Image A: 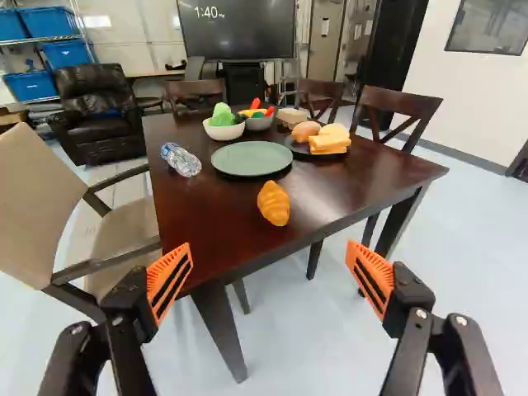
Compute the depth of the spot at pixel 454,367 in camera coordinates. 9.1 cm
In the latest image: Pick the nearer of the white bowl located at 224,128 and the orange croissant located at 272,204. the orange croissant
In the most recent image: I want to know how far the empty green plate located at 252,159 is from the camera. 62.9 cm
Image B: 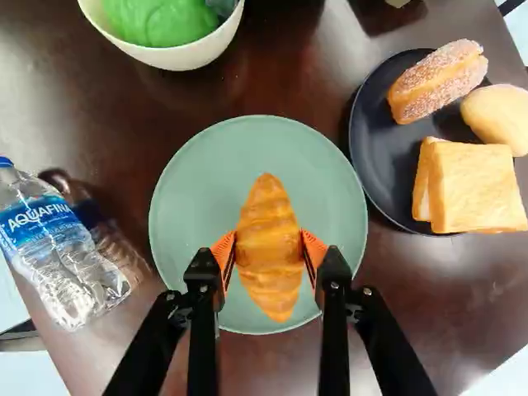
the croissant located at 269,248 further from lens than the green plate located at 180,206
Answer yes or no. no
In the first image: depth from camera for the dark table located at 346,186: 50.9 cm
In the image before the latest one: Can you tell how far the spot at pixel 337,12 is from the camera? 418.3 cm
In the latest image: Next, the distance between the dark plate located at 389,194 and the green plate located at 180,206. 26.3 cm
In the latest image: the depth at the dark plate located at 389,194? 26.1 cm
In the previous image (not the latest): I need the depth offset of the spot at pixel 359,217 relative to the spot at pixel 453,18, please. -155.1 cm
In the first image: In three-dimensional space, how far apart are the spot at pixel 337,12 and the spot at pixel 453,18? 312.5 cm
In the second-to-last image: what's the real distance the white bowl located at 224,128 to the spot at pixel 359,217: 55.5 cm
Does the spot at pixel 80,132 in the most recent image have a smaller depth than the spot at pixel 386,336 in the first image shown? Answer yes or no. yes
